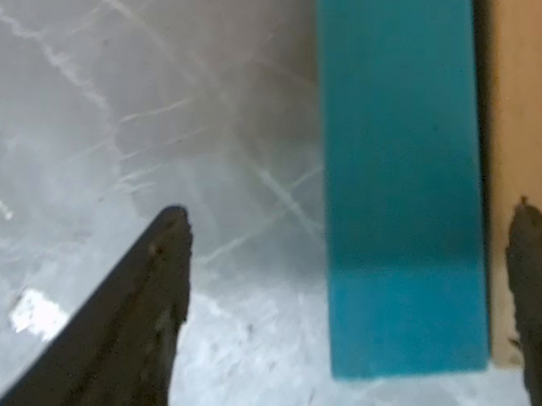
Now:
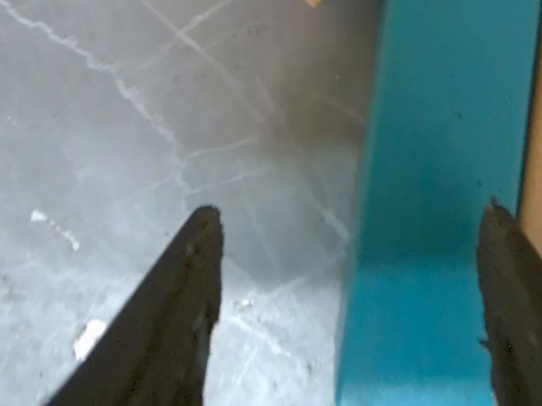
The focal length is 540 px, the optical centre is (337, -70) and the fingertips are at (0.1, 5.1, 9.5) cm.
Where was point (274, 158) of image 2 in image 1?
[208, 120]
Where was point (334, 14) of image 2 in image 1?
out of view
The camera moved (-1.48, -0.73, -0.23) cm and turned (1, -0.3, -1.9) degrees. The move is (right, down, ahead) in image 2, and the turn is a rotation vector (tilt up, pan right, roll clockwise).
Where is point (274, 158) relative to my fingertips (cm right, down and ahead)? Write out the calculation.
Same point in image 1: (208, 120)
Lens distortion: small
Without the rotation = (208, 120) rotated by (-1, 0.3, 1.9) degrees = (204, 126)
Parallax in x = 204 − 274 = -70 px
Pixels from centre = 204 − 337 = -133 px
Depth = (focal length × move right − pixels from centre × move ahead) ÷ parallax = (540 × (-1.48) − (-133) × (-0.23)) ÷ (-70) = (-799.2 − 30.59) ÷ (-70) = -829.79 ÷ (-70) = 11.9 cm
Right of the camera ≈ -1.4 cm
Down from the camera ≈ 4.7 cm
Offset = (right, down, depth) − fingertips = (-1.4, 4.7, 11.9) − (0.1, 5.1, 9.5) = (-1.5, -0.4, 2.4) cm
Between the fingers? no
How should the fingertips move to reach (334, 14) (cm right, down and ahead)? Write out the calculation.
Same point in image 1: out of view, so can't triangulate
Depth by eye ≈ 12.0 cm
Right of the camera ≈ -0.1 cm
Down from the camera ≈ 1.7 cm
Offset = (right, down, depth) − fingertips = (-0.1, 1.7, 12.0) − (0.1, 5.1, 9.5) = (-0.2, -3.4, 2.5) cm
Between the fingers? no
